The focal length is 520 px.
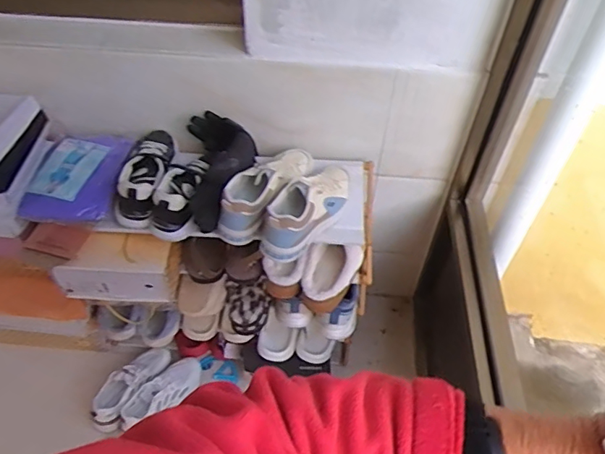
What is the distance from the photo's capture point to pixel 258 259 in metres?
1.132

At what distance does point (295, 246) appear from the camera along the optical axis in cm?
101.2

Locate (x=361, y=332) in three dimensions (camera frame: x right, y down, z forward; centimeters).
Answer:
(17.9, 32.2, 156.6)

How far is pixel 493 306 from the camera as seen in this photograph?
1085 mm

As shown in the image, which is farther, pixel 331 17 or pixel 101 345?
pixel 101 345

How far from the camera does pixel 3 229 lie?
1.037m

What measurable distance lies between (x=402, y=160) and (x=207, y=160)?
45.5 cm

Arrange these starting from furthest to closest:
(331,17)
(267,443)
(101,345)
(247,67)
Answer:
(101,345), (247,67), (331,17), (267,443)

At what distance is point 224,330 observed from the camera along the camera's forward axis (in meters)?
1.337

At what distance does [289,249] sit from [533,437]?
720mm

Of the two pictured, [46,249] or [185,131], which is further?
[185,131]

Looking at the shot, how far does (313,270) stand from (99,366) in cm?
73.7

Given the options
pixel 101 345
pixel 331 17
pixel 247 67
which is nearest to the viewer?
pixel 331 17

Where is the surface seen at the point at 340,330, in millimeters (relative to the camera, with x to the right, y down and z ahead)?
(88, 238, 1192)

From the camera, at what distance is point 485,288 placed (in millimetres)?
1096

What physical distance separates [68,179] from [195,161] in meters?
0.255

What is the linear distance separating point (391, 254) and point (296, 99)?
570 mm

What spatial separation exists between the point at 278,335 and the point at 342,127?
0.528 meters

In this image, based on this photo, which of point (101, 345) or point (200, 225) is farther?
point (101, 345)

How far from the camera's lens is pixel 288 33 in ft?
3.315

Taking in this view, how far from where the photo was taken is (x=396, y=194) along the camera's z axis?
131.5 centimetres

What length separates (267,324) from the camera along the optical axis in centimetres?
125.8

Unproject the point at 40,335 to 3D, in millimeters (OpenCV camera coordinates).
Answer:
(-695, 289, 1371)
